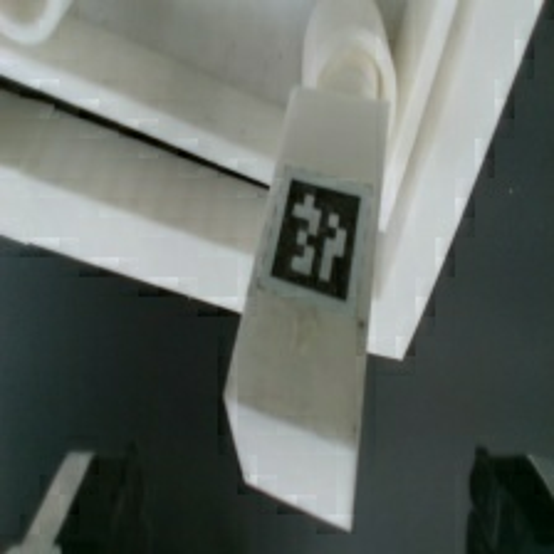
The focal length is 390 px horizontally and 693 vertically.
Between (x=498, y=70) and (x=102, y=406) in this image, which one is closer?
(x=498, y=70)

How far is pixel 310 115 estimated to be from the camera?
0.119 meters

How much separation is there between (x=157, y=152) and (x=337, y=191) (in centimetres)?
10.0

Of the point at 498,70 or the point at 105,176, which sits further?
the point at 105,176

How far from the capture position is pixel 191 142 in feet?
0.482

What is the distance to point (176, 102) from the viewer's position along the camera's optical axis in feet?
0.487

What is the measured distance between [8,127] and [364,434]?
0.703 ft

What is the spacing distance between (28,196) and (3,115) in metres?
0.025

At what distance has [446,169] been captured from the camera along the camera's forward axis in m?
0.148

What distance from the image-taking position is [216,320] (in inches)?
8.74

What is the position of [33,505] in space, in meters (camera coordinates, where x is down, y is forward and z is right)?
(0.102, 0.305, -0.193)

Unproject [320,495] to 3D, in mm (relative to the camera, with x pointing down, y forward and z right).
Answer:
(32, 98, 10)

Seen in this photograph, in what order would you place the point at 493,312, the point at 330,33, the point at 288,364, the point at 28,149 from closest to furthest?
the point at 288,364 < the point at 330,33 < the point at 28,149 < the point at 493,312

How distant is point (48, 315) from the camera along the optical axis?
224 mm

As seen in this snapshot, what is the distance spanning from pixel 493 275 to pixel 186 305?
16.4 cm

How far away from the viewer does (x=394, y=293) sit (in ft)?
0.565

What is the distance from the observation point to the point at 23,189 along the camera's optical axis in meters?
0.159
